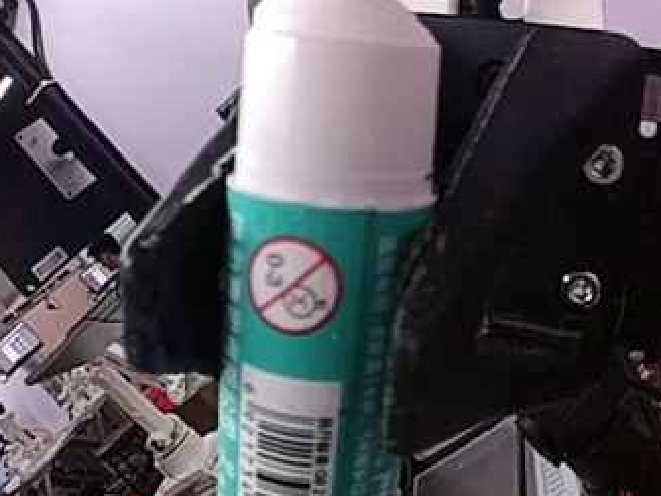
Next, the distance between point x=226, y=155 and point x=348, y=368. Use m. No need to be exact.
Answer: 0.03 m
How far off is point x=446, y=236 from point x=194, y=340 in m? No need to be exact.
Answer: 0.03 m
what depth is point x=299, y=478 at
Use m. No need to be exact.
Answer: 0.08 m
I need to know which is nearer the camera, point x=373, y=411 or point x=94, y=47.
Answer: point x=373, y=411
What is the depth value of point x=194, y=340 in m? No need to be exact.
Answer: 0.08 m
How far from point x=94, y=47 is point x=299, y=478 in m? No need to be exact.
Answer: 0.70 m
